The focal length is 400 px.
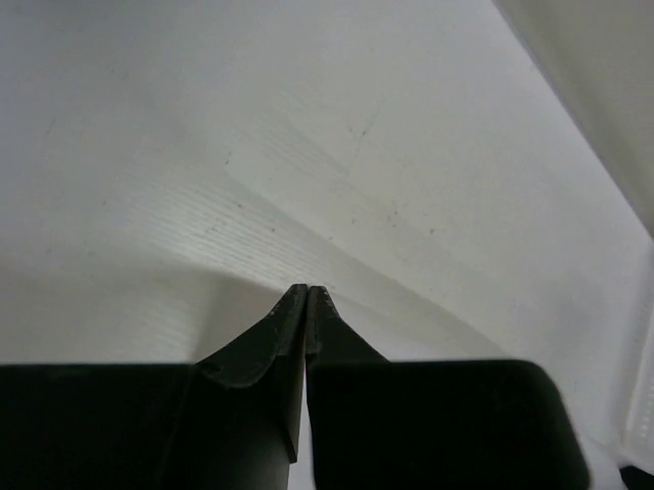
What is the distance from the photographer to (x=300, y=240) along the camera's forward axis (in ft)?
0.771

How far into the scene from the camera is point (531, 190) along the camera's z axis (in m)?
0.370

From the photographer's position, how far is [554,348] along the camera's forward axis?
0.411 meters

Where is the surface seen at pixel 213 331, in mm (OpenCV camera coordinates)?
(-56, 42, 209)

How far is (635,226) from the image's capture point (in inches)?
20.10

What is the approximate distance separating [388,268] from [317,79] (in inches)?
5.14

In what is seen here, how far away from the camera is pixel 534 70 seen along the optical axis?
363mm

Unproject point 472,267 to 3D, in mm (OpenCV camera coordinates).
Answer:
(126, 14, 327)

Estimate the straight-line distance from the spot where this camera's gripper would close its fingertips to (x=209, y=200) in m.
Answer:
0.086

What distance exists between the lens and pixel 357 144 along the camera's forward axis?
0.254 metres

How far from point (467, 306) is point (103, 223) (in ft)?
0.887

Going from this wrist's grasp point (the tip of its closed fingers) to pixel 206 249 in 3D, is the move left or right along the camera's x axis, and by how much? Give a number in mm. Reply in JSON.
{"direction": "left", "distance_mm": 53}

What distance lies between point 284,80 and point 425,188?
0.129 metres

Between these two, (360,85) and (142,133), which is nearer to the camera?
(142,133)

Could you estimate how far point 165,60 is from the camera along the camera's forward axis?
188 millimetres

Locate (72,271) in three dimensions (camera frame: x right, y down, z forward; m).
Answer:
(-0.108, 0.009, 0.172)

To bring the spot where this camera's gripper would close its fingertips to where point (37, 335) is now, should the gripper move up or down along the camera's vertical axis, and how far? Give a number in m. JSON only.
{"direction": "down", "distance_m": 0.019}

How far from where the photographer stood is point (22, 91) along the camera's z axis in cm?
15.9

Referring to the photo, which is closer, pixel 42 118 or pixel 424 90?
pixel 42 118

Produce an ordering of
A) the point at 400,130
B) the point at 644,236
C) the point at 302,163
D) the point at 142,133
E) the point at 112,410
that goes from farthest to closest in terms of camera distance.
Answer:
the point at 644,236 > the point at 400,130 > the point at 302,163 > the point at 142,133 > the point at 112,410

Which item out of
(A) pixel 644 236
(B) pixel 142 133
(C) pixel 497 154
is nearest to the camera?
(B) pixel 142 133

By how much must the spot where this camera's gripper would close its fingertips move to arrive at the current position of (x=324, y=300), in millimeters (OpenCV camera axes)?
(6, -1, -26)

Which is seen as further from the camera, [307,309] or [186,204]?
[186,204]

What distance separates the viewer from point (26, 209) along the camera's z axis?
0.532ft

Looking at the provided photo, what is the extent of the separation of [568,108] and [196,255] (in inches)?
15.76

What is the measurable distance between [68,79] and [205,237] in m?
0.090

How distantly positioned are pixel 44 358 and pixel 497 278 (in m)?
0.327
